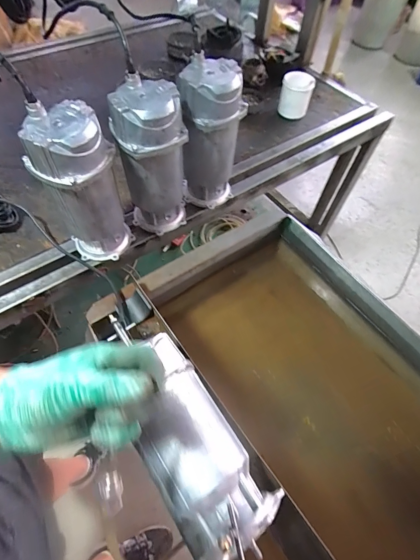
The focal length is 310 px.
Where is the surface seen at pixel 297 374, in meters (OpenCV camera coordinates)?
(0.224, 0.242, 0.795)

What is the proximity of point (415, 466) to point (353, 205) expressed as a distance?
1683 millimetres

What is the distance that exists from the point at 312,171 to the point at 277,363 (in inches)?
62.70

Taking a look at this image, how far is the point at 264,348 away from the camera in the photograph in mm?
811

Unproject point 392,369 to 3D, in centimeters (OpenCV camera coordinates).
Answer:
(44.2, 21.7, 74.9)

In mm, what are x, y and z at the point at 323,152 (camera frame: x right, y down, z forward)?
(348, -389, 957)

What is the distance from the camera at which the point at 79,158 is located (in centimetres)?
49.7

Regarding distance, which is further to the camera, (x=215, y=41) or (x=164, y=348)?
(x=215, y=41)

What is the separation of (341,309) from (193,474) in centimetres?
56.7

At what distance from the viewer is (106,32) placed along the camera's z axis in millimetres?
1234

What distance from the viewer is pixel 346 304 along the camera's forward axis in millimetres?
793

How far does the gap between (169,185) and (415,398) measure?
2.431 ft

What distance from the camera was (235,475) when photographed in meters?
0.41

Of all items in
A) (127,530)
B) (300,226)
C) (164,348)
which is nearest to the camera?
(164,348)

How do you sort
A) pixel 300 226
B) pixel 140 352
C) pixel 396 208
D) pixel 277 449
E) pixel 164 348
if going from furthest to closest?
pixel 396 208, pixel 300 226, pixel 277 449, pixel 164 348, pixel 140 352

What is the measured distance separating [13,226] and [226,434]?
2.228 feet

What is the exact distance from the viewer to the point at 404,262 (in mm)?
1796

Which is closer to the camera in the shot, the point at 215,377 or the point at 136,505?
the point at 215,377

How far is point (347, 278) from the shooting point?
0.76m

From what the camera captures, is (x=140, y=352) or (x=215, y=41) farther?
(x=215, y=41)

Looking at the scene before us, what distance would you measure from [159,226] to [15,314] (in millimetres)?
371

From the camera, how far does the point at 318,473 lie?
0.67 meters

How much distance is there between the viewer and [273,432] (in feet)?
2.42
